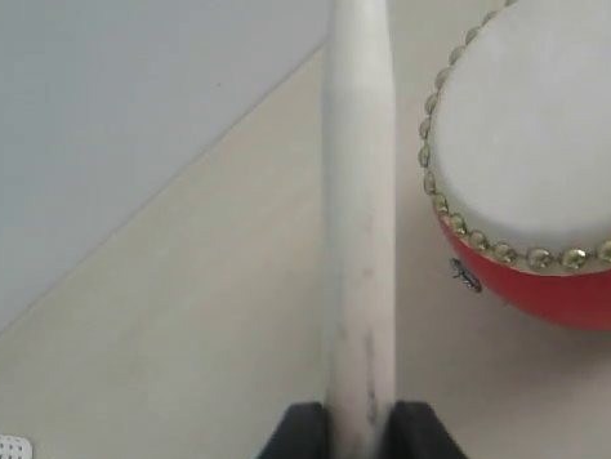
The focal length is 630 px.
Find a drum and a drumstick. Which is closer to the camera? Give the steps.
Drum: at (593, 161), depth ≈ 21.5 cm
Drumstick: at (358, 84), depth ≈ 10.8 cm
Comparison: 10.8 < 21.5
Answer: drumstick
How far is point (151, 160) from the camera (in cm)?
48.9
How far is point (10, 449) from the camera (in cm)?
49.0
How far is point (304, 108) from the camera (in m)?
0.455
